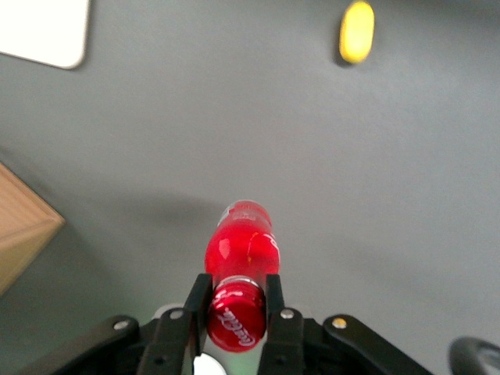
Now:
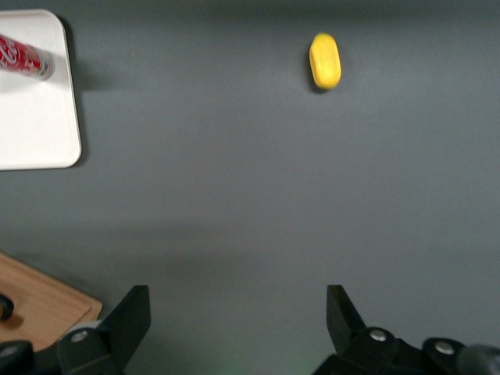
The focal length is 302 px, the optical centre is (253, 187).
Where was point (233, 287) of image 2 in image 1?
[200, 239]
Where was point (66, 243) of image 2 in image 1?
[42, 147]
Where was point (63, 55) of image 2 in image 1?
out of view
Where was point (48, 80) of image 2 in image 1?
out of view
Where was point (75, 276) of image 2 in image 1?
[43, 184]
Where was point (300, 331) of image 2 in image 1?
hidden
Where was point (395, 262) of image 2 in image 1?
[366, 259]
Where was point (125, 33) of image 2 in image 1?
out of view
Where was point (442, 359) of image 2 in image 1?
on the gripper
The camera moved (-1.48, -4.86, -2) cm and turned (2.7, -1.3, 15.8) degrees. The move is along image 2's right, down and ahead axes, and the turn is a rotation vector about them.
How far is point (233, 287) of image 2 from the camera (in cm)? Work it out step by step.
Same point in image 1: (200, 239)
Lens distortion: small
Without the rotation = (200, 239) rotated by (-2.7, 1.3, -15.8) degrees = (225, 265)
Shift in y = 265 − 287 = -22 px
Pixels from centre = 265 − 187 = 78 px
Depth = (focal length × move down − pixels from centre × move ahead) / shift = (302 × (-4.86) − 78 × (-2)) / (-22) = (-1467.72 − (-156)) / (-22) = -1311.72 / (-22) = 59.6 cm
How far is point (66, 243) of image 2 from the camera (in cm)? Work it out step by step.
Same point in image 1: (42, 147)
Lens distortion: small
Without the rotation = (42, 147) rotated by (-2.7, 1.3, -15.8) degrees = (51, 219)
Shift in y = 219 − 243 = -24 px
Pixels from centre = 219 − 187 = 32 px
Depth = (focal length × move down − pixels from centre × move ahead) / shift = (302 × (-4.86) − 32 × (-2)) / (-24) = (-1467.72 − (-64)) / (-24) = -1403.72 / (-24) = 58.5 cm
